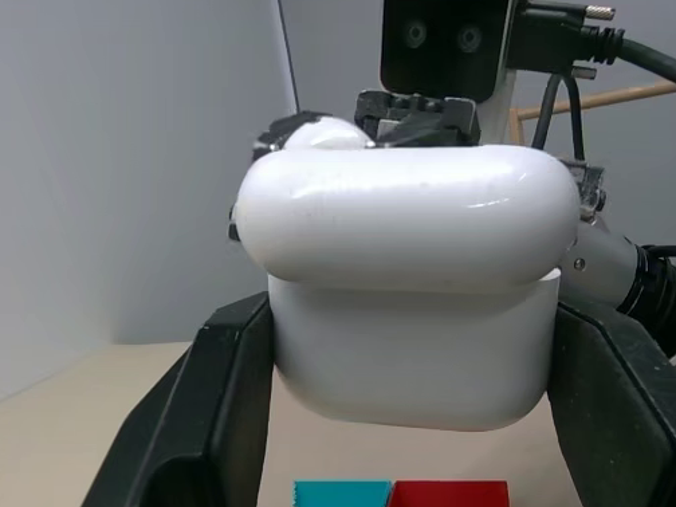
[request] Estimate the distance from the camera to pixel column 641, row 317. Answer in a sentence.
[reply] Its depth is about 25.8 cm.
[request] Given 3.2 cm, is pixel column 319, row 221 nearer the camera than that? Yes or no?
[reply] no
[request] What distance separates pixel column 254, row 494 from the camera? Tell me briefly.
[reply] Somewhere near 7.8 cm.
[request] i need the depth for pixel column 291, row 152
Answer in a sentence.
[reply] I'd estimate 8.1 cm.
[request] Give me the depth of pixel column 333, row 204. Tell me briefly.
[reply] Around 7.4 cm.
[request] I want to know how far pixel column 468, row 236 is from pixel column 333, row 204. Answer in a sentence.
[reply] I get 1.9 cm.
